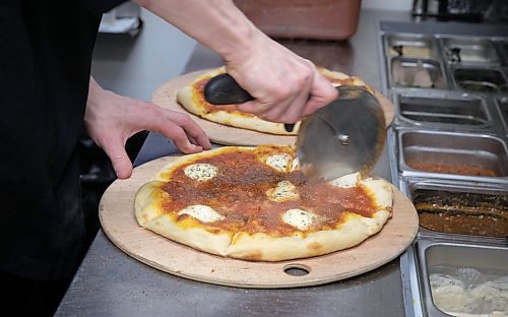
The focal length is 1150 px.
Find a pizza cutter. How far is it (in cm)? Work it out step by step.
Pixel: (326, 130)
Edges: (204, 89), (381, 148)
Size in the image = √((381 - 204)² + (148 - 89)²) = 187 px
Real size ≈ 21.8 cm
Depth = focal length · real size / size in the image = 1150 · 21.8 / 187 = 134.1 cm
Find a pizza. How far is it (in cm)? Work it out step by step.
Pixel: (260, 204)
Edges: (136, 198), (390, 212)
Size in the image = √((390 - 136)² + (212 - 198)²) = 254 px
Real size ≈ 30.0 cm
Depth = focal length · real size / size in the image = 1150 · 30.0 / 254 = 135.8 cm
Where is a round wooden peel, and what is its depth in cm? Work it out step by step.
Pixel: (246, 269)
Edges: (103, 227), (398, 254)
Size in the image = √((398 - 103)² + (254 - 227)²) = 296 px
Real size ≈ 32.7 cm
Depth = focal length · real size / size in the image = 1150 · 32.7 / 296 = 127.0 cm
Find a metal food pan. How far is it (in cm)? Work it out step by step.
Pixel: (443, 110)
Edges: (395, 106), (490, 115)
Size in the image = √((490 - 395)² + (115 - 106)²) = 95 px
Real size ≈ 14.9 cm
Depth = focal length · real size / size in the image = 1150 · 14.9 / 95 = 180.4 cm
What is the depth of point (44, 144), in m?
1.349
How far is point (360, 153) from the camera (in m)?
1.362
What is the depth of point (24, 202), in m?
1.373
